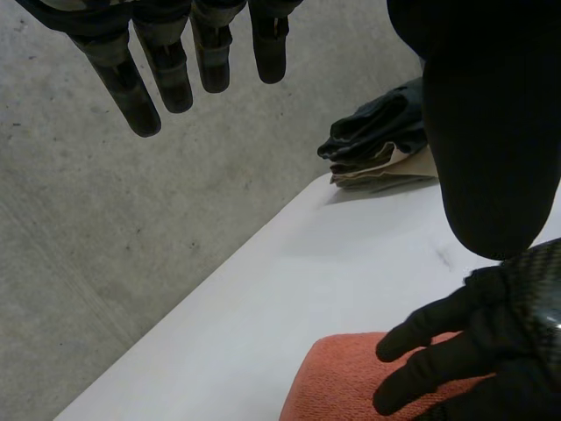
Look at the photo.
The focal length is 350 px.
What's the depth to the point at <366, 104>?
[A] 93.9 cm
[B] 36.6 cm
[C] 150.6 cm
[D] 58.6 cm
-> [D] 58.6 cm
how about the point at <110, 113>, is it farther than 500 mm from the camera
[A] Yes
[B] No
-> [A] Yes
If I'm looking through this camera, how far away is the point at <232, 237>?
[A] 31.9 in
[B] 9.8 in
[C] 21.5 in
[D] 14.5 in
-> [A] 31.9 in
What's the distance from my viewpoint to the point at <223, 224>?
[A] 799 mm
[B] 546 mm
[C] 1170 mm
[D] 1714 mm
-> [A] 799 mm
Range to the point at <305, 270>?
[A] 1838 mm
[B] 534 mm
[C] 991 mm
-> [B] 534 mm
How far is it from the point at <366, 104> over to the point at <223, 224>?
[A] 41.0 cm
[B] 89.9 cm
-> [A] 41.0 cm
